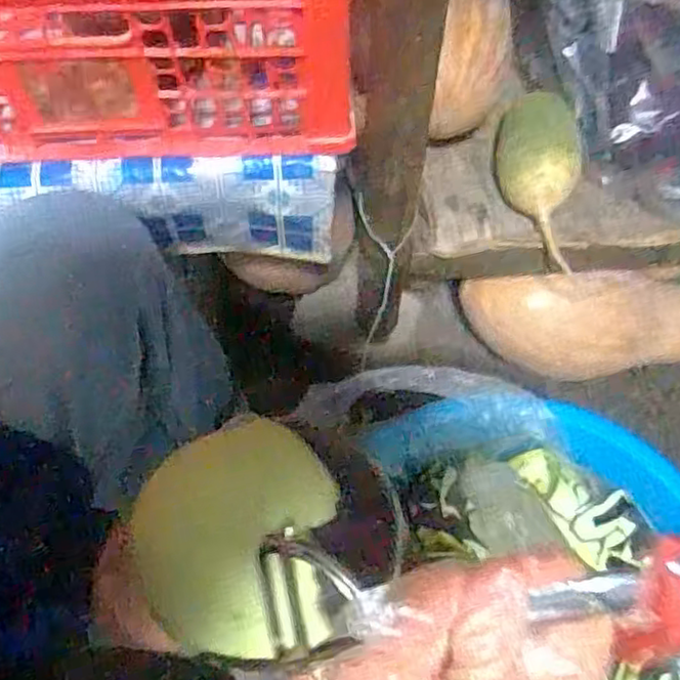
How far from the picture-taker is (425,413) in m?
0.561

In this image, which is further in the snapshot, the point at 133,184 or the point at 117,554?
the point at 133,184

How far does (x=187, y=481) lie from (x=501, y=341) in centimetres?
59.8

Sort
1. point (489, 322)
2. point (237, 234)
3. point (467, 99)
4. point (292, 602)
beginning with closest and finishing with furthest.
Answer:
point (292, 602)
point (237, 234)
point (467, 99)
point (489, 322)

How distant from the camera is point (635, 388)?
88.8 cm

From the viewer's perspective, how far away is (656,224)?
0.680 meters

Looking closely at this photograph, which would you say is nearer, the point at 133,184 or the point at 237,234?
the point at 133,184

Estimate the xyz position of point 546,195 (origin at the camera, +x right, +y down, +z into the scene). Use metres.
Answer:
(0.192, -0.134, 0.636)

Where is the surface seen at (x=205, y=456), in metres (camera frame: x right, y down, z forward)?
(-0.057, 0.049, 0.288)

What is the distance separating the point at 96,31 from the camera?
397 millimetres

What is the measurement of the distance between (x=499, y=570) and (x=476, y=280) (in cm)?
60.4

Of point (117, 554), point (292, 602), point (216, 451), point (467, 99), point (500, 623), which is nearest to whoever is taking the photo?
point (500, 623)

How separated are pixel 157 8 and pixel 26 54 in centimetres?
9.3

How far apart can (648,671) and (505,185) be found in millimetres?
424

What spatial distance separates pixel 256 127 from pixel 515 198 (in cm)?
28.2

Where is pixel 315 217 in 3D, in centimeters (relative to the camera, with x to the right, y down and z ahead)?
(-1.8, -9.3, 52.2)

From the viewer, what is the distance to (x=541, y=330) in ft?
2.609

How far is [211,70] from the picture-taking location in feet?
1.415

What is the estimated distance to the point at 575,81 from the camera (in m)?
0.648

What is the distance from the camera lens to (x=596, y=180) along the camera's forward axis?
68.8 centimetres

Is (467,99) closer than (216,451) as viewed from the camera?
No

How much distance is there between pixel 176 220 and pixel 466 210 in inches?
11.93

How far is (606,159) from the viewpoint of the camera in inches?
26.58
